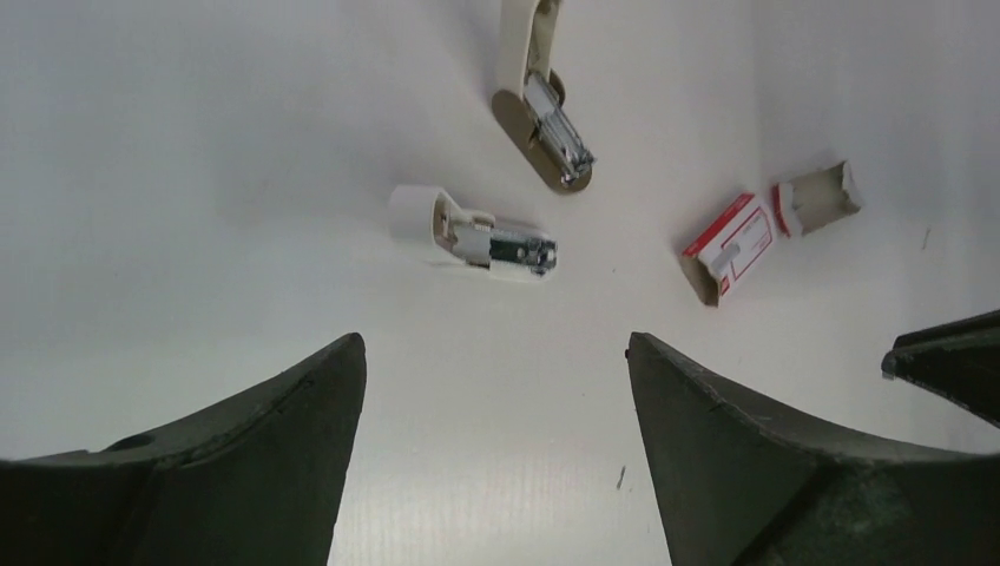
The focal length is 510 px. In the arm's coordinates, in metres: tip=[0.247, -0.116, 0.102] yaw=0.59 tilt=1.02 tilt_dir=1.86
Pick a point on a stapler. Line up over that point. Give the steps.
Stapler: pixel (545, 120)
Where the gripper would land: (412, 337)
Error right in the picture ≈ 0.058 m
Error up in the picture ≈ 0.103 m
Picture right, in the arm's axes = (cos(yaw), sin(yaw)) = (cos(0.59), sin(0.59)) = (0.831, 0.556)
Picture up, in the arm's axes = (-sin(yaw), cos(yaw)) = (-0.556, 0.831)
Move = error right × picture right + error up × picture up = 0.058 × (0.831, 0.556) + 0.103 × (-0.556, 0.831) = (-0.009, 0.118) m
Target = tip + move = (0.247, -0.116) + (-0.009, 0.118) = (0.238, 0.002) m
Distance to move = √((-0.009)² + 0.118²) = 0.118 m
Lined up to begin with (within 0.02 m)? 0.118 ≥ 0.02, so no
